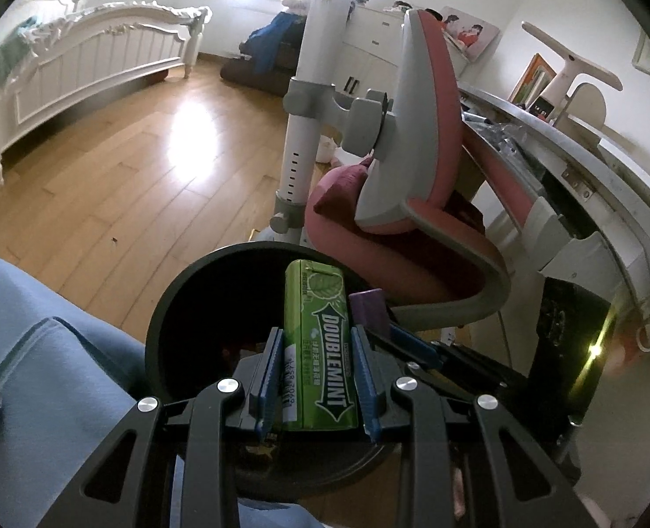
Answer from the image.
Input: How far apart, point to point, are the spot at pixel (358, 152) and the spot at pixel (498, 136), in inches? Roughly is fine. Format: JSON
Output: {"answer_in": 9}
Input: Given 1 inch, is the spot at pixel (186, 420) nearer the camera than that? Format: JSON
Output: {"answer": false}
Input: Is the spot at pixel (385, 398) farther from the camera than the spot at pixel (510, 339), or is it the other way around? Format: JSON
Output: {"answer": "spot at pixel (510, 339)"}
Input: What is the distance between the camera and the spot at pixel (498, 136), in inches? Roughly is fine. Format: JSON
Output: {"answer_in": 11}
Input: Report the depth value at the spot at pixel (358, 152). Use inches. Roughly is fine. Format: JSON
Output: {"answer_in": 16}
Input: Can you tell if the spot at pixel (366, 393) is more than 4 inches away from the camera? Format: JSON
Output: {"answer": false}
